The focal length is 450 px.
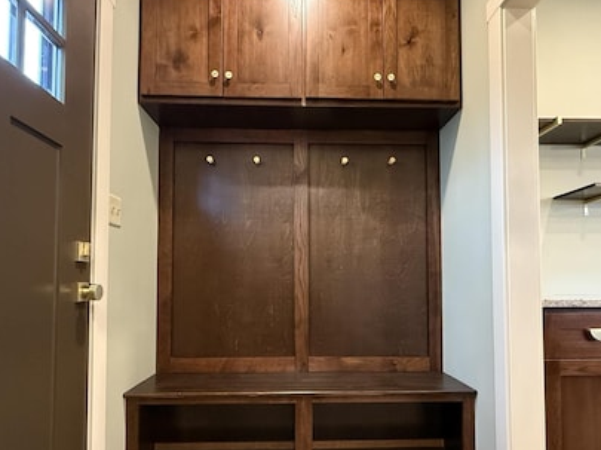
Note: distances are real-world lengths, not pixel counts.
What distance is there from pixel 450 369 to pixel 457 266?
1.77ft

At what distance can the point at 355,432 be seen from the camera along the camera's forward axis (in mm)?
2269

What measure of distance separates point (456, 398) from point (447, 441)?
38 centimetres

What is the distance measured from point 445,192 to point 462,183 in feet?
0.78

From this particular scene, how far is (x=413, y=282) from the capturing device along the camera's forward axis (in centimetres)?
243

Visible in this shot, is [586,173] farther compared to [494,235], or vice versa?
[586,173]

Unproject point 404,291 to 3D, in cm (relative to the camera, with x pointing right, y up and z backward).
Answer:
(57, -37, -242)

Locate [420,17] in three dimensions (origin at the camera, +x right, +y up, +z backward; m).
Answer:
(0.57, 0.97, -2.23)

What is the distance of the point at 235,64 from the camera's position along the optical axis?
2168mm

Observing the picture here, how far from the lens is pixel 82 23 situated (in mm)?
1638

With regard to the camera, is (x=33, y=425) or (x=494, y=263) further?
(x=494, y=263)

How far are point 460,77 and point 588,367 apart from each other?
139 centimetres

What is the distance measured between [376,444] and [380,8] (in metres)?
2.14

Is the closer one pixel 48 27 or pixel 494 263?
pixel 48 27

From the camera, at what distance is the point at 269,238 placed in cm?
246

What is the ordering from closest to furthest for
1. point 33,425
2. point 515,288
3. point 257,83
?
point 33,425
point 515,288
point 257,83

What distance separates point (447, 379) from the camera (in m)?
2.14

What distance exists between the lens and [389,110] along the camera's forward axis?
2256mm

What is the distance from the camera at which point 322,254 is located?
246cm

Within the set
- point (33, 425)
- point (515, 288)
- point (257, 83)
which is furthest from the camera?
point (257, 83)

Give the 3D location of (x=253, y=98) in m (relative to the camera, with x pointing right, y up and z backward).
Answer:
(-0.22, 0.57, -2.17)

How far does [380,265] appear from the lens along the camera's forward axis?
245cm

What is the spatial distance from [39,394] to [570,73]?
2750mm
